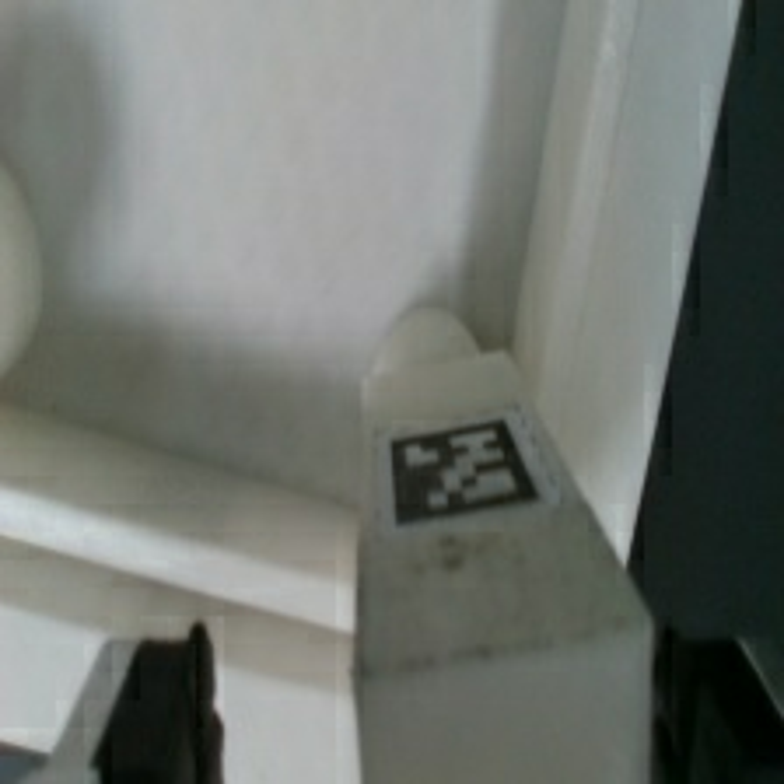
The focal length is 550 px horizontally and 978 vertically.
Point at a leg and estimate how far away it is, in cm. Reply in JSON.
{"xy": [456, 474], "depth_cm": 8.4}
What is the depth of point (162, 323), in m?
0.136
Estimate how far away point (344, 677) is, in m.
0.127
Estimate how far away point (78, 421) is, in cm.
13.7
